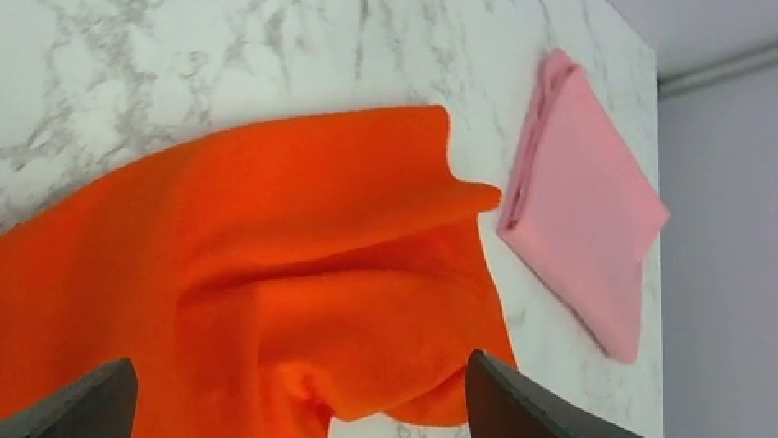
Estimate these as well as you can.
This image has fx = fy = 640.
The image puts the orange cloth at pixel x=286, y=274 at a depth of 36.6 centimeters.
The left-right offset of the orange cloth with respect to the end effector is 0.8 centimeters to the left.
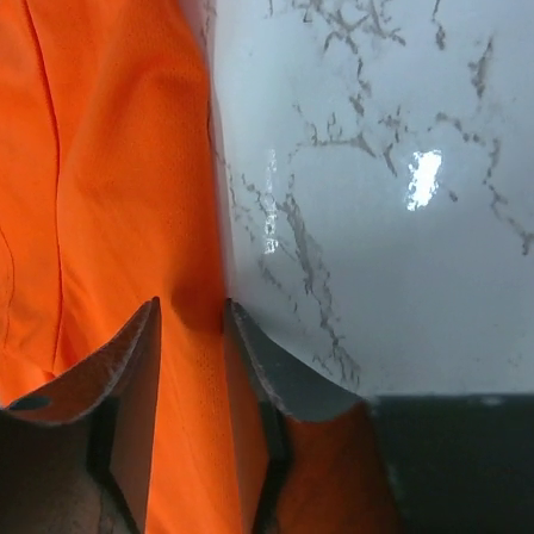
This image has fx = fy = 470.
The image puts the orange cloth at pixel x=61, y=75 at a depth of 17.3 centimeters.
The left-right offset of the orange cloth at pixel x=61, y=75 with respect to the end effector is 4.9 centimeters to the left.
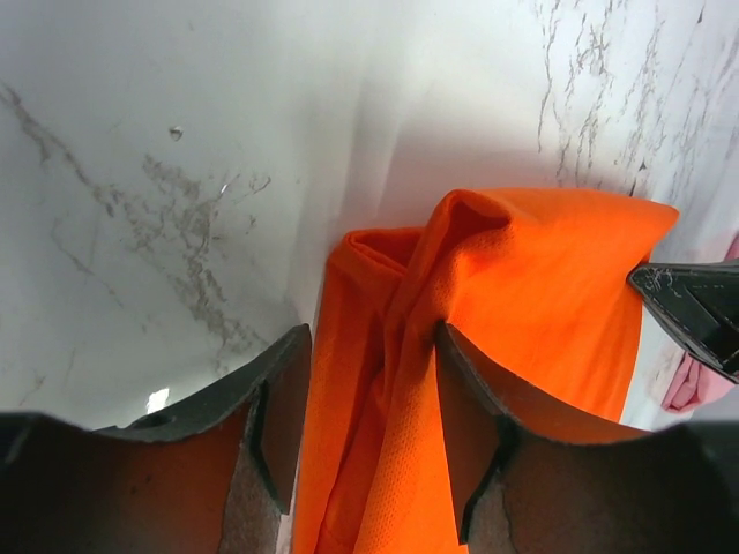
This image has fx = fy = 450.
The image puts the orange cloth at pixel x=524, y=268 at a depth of 17.6 centimeters.
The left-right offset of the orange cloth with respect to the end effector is 6.0 centimeters to the right.
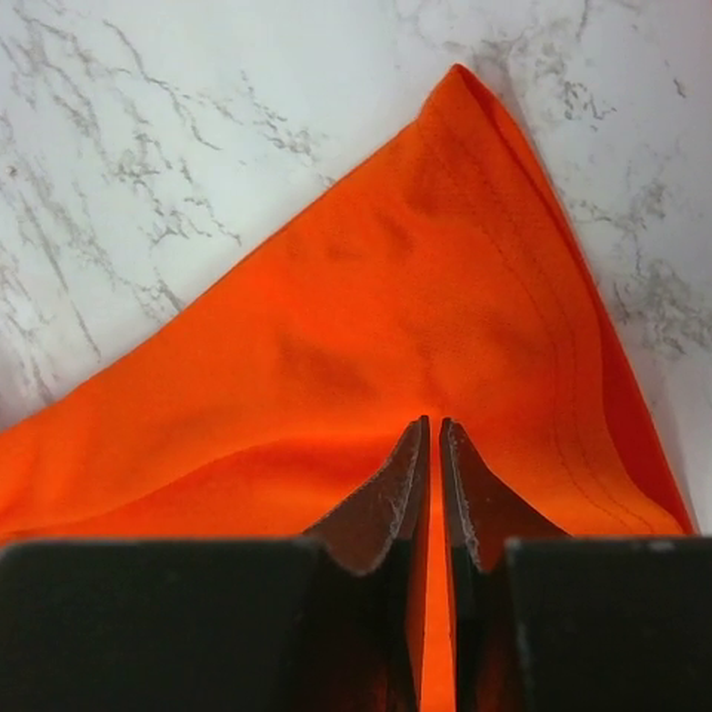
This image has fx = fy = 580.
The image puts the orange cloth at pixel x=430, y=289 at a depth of 17.2 centimeters.
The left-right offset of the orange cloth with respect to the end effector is 0.1 centimeters to the left.
